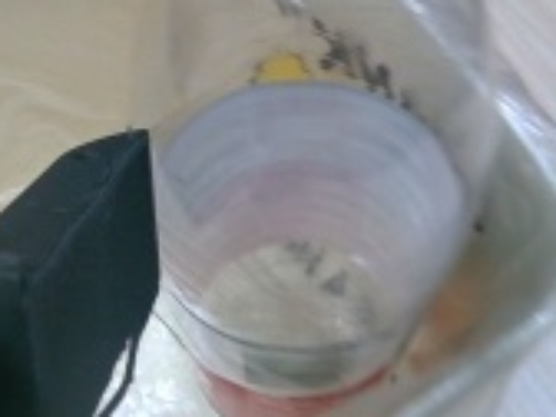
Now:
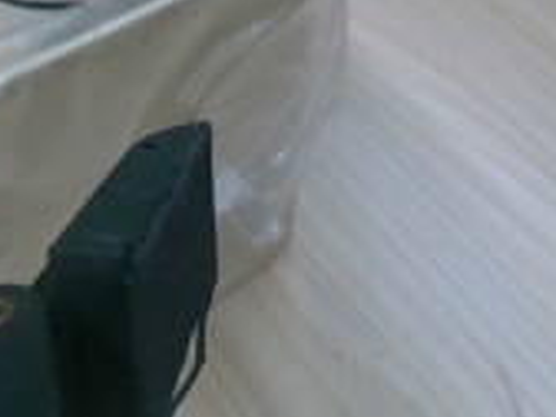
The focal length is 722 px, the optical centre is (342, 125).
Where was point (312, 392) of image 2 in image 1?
out of view
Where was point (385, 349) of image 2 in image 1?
out of view
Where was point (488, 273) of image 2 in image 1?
out of view
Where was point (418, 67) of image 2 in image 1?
hidden
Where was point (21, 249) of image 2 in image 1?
out of view
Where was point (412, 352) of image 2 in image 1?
out of view
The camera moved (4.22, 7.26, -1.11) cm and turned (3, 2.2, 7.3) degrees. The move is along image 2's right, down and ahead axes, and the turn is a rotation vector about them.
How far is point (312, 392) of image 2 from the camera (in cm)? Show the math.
Same point in image 1: out of view, so can't triangulate
Depth ~ 22.5 cm
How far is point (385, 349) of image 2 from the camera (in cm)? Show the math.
Same point in image 1: out of view, so can't triangulate
Depth ~ 23.5 cm
